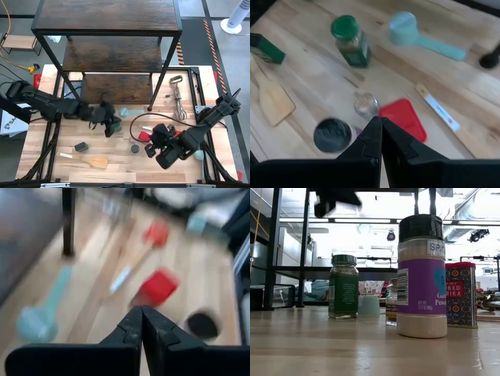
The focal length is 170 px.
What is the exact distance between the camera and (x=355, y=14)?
1.341 feet

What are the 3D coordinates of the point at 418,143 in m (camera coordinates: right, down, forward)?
(0.017, 0.020, 0.070)

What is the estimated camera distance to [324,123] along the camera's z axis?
212mm

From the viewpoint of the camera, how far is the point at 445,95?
0.31 meters

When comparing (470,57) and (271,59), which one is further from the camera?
(271,59)

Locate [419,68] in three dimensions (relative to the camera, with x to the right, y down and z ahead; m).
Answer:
(0.086, -0.050, 0.333)

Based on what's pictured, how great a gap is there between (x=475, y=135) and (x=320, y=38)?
15.01 inches

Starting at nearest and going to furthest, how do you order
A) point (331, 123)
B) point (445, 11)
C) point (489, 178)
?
point (489, 178), point (331, 123), point (445, 11)

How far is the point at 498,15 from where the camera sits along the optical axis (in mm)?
229

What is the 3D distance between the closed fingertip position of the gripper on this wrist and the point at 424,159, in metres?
0.05

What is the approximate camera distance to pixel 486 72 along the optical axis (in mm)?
307

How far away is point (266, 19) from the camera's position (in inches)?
18.44

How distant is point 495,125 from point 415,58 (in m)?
0.18

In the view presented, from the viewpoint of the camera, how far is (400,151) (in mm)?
65

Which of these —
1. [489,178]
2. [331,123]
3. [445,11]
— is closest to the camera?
[489,178]

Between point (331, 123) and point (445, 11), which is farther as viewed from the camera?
point (445, 11)

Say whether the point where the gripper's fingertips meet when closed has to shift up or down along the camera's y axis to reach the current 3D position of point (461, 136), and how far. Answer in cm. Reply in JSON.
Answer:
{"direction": "down", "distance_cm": 5.0}

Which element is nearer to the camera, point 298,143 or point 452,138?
point 452,138

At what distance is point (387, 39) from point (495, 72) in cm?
20.8

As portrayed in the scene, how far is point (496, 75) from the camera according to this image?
0.30 metres

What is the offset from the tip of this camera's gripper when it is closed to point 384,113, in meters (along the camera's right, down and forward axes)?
(0.009, 0.008, 0.124)

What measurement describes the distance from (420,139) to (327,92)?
219 mm

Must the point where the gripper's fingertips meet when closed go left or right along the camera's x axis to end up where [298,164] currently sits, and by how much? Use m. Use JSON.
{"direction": "left", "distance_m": 0.020}

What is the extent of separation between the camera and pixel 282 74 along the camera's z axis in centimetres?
39.4

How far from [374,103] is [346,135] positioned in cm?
7.8

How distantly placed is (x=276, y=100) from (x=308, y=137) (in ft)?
0.40

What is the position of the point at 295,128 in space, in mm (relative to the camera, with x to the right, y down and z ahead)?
(-167, 71, 342)
